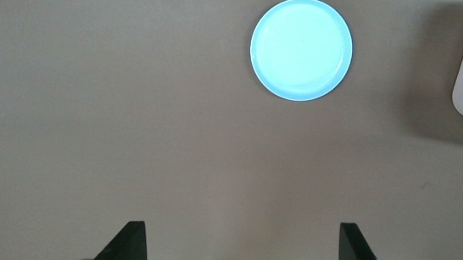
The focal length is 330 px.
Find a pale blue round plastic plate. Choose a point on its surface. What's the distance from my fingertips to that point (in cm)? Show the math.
Where the fingertips would meet: pixel (242, 241), depth ≈ 16.4 cm
Pale blue round plastic plate: pixel (303, 41), depth ≈ 60.7 cm
Forward = object depth − fingertip depth = 60.7 − 16.4 = 44.3 cm
Right of the fingertips ≈ 8.4 cm
Down from the fingertips ≈ -20.3 cm
Distance = √(forward² + right² + down²) = √(44.3² + 8.4² + (-20.3)²) = 49.4 cm
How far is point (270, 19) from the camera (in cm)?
59.6
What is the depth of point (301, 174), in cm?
67.4
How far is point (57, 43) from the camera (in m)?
0.635
